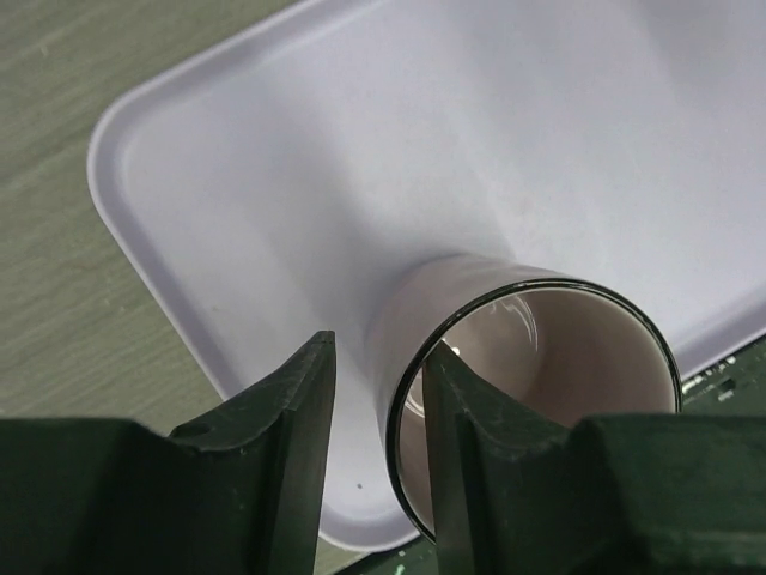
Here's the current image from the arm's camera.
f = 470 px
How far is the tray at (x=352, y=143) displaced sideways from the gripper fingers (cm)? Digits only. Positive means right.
-1.1
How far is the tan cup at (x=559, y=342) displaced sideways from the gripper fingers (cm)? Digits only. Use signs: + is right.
7.6
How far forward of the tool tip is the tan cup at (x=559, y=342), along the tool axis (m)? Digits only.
0.026
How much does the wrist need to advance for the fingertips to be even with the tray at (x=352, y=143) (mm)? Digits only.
87
